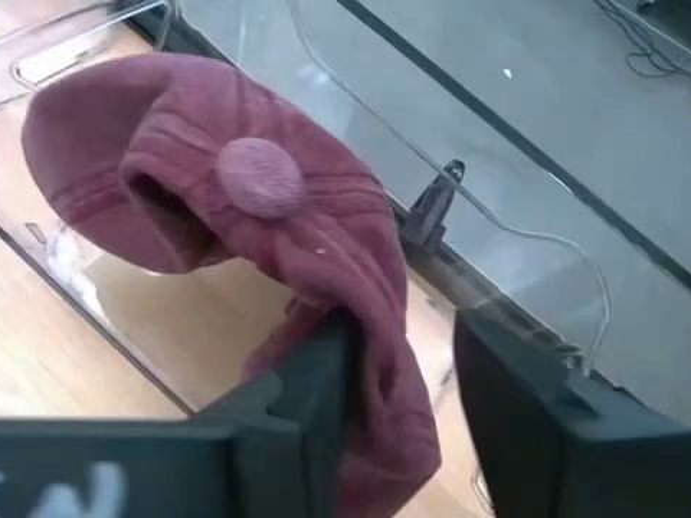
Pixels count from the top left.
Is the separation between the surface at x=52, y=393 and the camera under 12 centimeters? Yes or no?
no
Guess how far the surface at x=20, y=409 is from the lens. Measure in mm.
225 millimeters
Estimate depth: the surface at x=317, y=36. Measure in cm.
164.4 centimeters
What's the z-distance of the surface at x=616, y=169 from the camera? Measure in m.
1.895 meters
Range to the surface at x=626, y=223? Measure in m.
1.784 meters
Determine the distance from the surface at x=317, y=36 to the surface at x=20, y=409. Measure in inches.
65.3 inches
